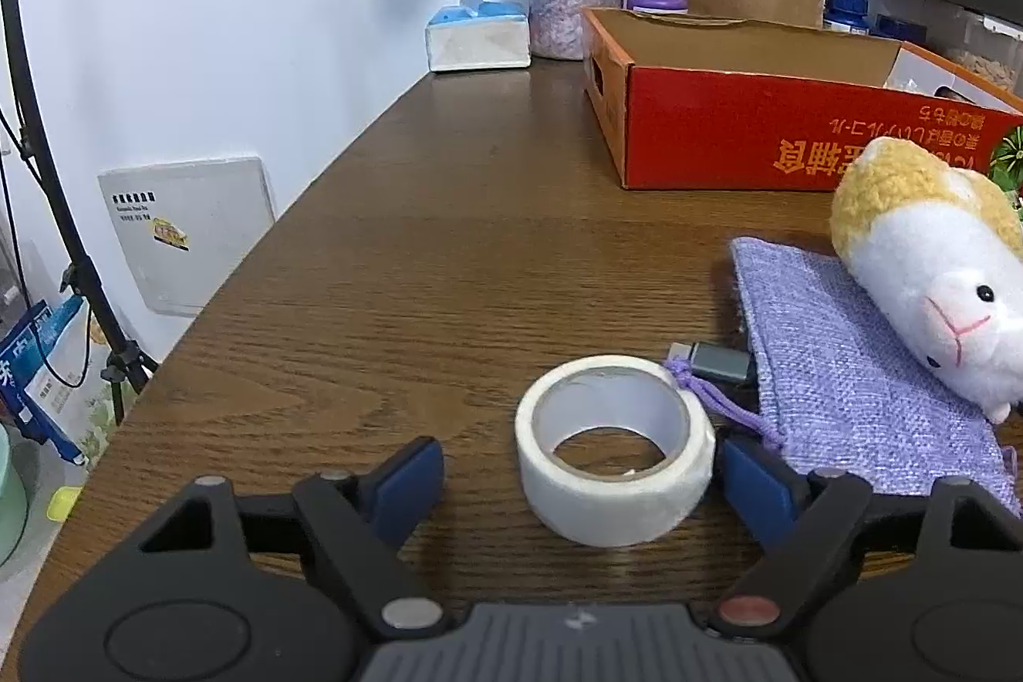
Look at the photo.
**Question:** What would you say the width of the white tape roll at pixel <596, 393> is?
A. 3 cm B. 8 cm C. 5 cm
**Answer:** C. 5 cm

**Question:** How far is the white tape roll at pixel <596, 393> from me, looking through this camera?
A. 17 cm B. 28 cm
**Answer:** A. 17 cm

